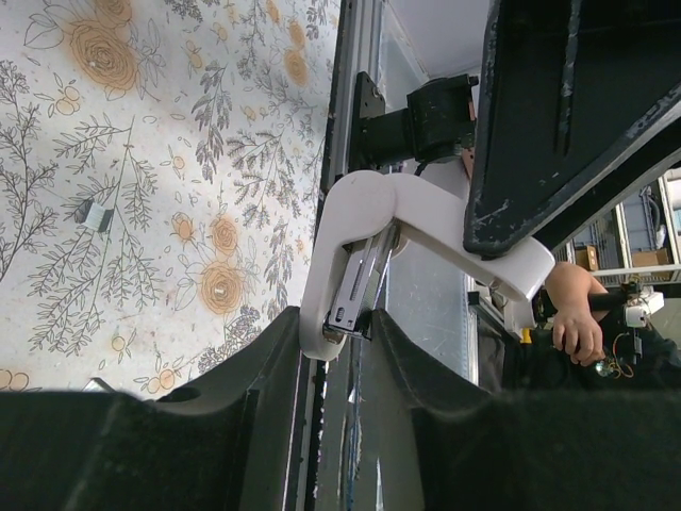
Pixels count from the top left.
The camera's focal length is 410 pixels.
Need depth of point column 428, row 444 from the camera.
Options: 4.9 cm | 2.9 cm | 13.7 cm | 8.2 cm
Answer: 4.9 cm
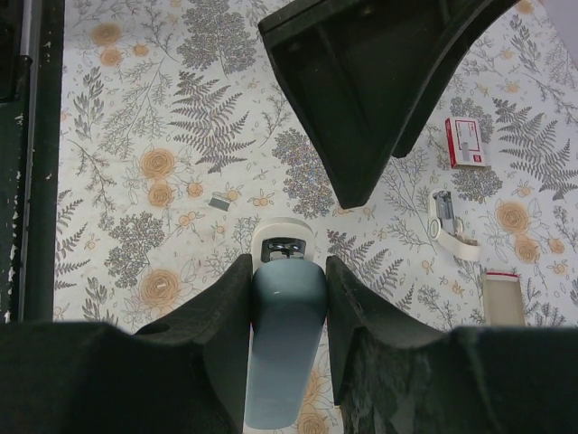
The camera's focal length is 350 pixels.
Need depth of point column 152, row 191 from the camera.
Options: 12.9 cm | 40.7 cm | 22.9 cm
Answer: 40.7 cm
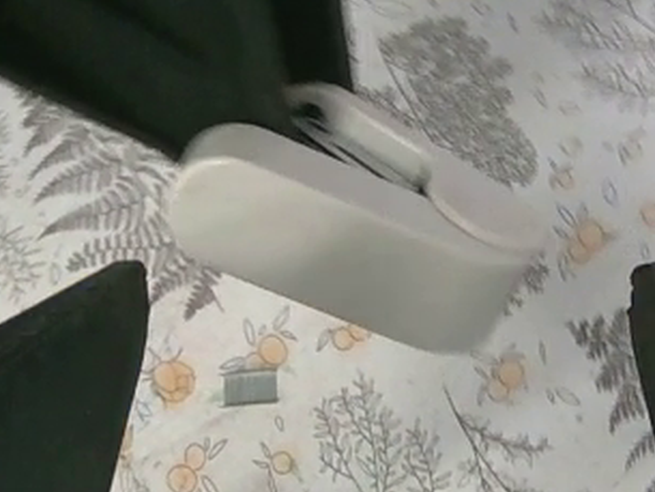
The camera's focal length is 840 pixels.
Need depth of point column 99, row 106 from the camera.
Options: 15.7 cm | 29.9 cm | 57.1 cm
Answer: 15.7 cm
